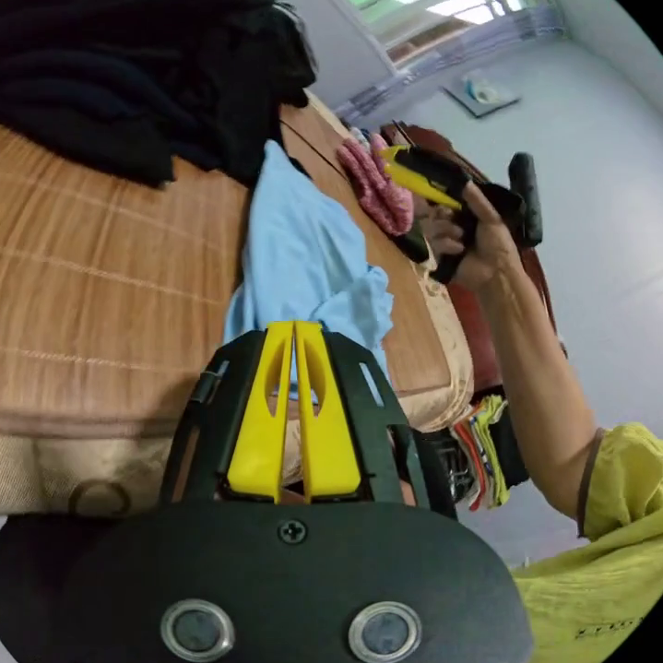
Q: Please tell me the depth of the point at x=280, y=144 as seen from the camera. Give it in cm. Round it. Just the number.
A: 43
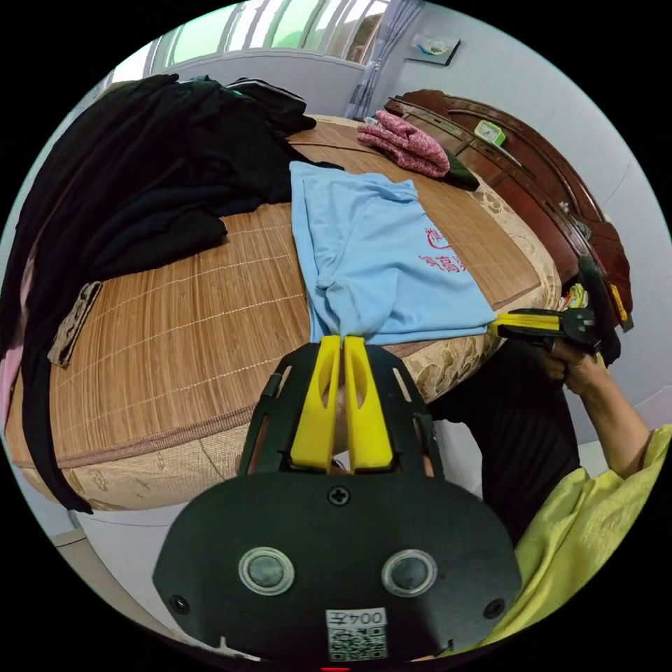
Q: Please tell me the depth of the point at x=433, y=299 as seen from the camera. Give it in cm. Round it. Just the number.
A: 27
